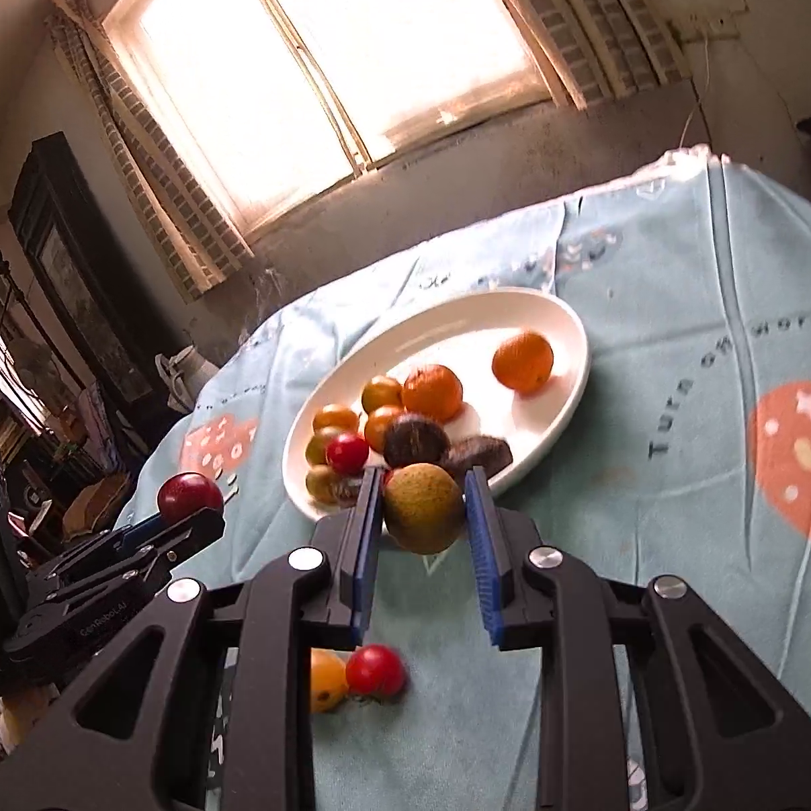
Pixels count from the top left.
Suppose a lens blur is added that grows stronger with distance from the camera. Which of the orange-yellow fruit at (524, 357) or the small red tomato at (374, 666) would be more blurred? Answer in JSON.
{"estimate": "the orange-yellow fruit"}
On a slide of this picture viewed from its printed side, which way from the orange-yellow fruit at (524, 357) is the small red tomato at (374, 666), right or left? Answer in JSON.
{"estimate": "left"}
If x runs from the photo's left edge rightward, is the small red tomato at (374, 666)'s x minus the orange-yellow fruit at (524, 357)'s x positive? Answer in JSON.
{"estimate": "no"}
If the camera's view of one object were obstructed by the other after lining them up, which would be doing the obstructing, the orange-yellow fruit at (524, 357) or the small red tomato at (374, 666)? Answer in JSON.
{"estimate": "the small red tomato"}
